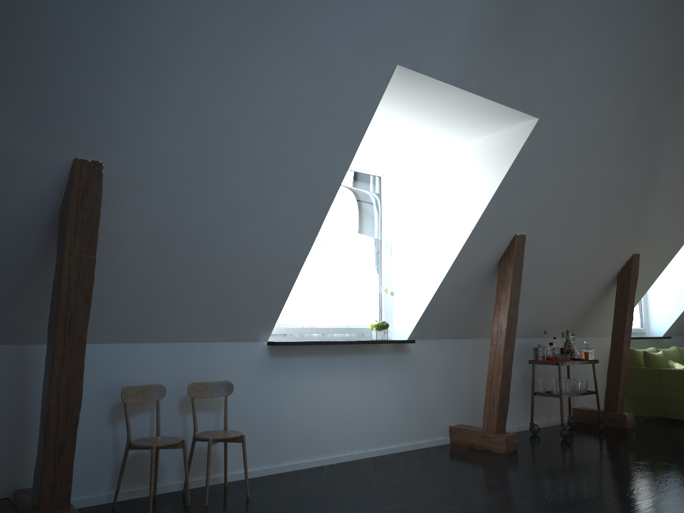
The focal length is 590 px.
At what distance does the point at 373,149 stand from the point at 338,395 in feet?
6.87

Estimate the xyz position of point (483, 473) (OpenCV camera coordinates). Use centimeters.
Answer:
(103, 158, 431)

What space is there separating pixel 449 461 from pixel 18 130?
378 cm

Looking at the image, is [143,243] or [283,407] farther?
[283,407]

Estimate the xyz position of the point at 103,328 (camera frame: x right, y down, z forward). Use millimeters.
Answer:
(-1441, 433, 3575)

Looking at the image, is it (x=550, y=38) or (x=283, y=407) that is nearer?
(x=550, y=38)

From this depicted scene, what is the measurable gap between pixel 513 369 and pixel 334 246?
15.4 metres

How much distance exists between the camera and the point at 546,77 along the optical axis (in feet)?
13.6

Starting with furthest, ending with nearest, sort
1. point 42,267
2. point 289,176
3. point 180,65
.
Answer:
point 289,176 → point 42,267 → point 180,65

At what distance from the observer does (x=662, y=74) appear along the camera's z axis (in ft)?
15.7

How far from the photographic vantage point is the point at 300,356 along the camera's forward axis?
454cm

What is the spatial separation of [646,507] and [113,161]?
3.57 metres

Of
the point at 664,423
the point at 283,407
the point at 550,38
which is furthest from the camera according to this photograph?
the point at 664,423

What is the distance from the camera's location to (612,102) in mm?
4672

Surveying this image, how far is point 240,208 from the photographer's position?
354cm

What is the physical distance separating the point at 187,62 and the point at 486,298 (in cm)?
360

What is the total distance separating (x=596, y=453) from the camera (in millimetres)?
5013

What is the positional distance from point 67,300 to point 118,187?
2.06 ft

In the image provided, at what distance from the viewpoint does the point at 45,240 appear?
307 cm

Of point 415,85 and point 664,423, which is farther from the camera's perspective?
point 664,423

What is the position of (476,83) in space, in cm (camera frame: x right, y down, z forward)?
(88, -113, 387)

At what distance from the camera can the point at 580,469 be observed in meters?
4.44

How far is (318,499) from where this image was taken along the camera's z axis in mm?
3655
